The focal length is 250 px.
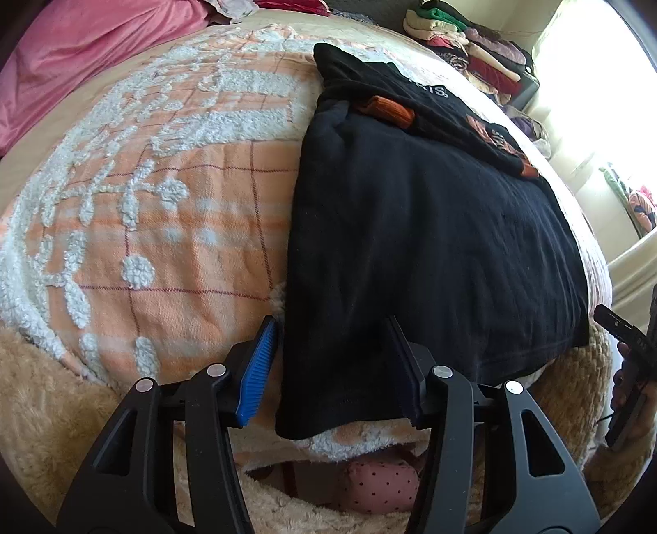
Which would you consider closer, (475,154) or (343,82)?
(343,82)

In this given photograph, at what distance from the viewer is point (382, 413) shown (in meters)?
0.12

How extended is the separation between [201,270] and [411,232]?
0.12 metres

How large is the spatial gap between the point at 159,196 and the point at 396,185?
14.3 centimetres

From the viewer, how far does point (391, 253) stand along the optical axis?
133mm

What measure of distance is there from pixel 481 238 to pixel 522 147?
1.677ft

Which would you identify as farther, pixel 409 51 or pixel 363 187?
pixel 409 51

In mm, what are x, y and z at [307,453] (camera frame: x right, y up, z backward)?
(-12, -109, -115)

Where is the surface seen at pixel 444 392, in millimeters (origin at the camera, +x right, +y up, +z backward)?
(36, -40, -65)

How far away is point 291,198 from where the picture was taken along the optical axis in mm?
142

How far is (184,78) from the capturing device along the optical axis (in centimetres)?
20.0

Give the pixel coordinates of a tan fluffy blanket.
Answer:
[53, 403]

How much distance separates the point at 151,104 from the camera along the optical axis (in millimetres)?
168

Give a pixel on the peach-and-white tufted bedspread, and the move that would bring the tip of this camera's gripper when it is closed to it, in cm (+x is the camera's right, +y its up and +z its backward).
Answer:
(164, 205), offset (-9.0, 6.6, 1.5)

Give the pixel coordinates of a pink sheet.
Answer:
[82, 54]

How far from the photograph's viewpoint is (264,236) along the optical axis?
12.9 centimetres

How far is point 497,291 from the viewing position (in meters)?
0.15

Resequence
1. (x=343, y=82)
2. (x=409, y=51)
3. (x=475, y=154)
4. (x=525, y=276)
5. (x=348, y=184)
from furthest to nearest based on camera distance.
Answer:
1. (x=409, y=51)
2. (x=475, y=154)
3. (x=343, y=82)
4. (x=525, y=276)
5. (x=348, y=184)

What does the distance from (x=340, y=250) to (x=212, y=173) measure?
0.289 ft

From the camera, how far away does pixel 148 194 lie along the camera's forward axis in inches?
4.51

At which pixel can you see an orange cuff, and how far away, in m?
[386, 110], 0.207 m

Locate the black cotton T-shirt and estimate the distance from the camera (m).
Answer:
(410, 246), 0.139 m
